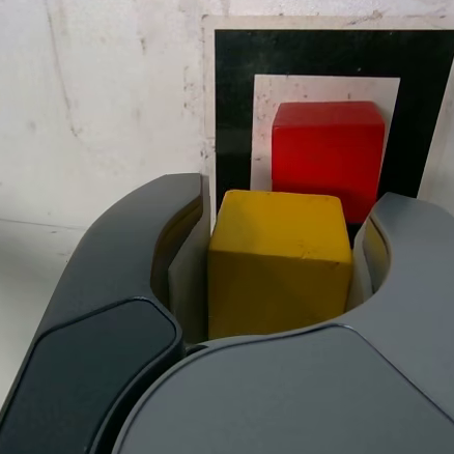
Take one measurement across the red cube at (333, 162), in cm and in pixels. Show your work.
Physical size ≈ 3.9 cm
Opposite edges: (272, 162), (380, 162)
Apparent size = 380 - 272 = 108 px
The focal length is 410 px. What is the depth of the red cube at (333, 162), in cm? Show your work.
Distance from the camera = focal length · physical size / apparent size = 410 · 3.9 / 108 = 14.8 cm
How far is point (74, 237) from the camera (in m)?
0.255
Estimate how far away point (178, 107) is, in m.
0.197
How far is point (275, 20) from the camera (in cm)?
16.8
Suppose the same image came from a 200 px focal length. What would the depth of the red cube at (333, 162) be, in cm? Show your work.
Distance from the camera = focal length · physical size / apparent size = 200 · 3.9 / 108 = 7.2 cm
